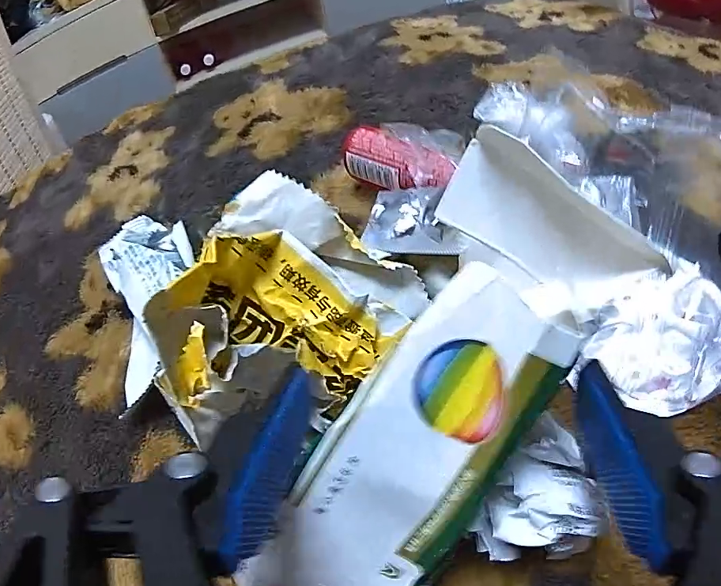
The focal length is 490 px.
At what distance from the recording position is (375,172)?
224 mm

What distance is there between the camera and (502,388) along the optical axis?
0.088 m

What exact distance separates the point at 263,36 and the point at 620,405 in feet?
5.142

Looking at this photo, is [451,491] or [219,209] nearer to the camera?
[451,491]

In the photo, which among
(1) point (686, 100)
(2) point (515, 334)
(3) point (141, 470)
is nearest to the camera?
(2) point (515, 334)

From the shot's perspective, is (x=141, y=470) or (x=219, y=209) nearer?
(x=141, y=470)

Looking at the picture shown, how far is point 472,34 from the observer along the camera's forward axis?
1.236 ft

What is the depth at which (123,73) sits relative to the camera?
3.986 feet

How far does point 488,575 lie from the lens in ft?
0.410

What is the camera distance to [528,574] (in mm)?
121

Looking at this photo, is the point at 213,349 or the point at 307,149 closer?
the point at 213,349

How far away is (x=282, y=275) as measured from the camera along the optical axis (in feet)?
0.437

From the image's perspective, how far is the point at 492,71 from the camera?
12.58 inches

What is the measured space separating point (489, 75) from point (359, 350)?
26.6 cm

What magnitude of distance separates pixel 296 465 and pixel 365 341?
0.135ft

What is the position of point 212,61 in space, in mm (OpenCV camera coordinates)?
(-494, -706, 1366)

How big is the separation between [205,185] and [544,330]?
0.863 feet

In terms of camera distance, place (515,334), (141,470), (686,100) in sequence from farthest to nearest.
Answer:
(686,100) → (141,470) → (515,334)

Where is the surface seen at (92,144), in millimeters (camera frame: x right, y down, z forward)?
(-267, -134, 408)

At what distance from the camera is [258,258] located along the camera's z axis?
0.132m

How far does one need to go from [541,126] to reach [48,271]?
12.52 inches

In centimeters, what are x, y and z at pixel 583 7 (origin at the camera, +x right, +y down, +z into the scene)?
(21.6, -28.7, 39.0)

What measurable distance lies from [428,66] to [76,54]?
51.53 inches
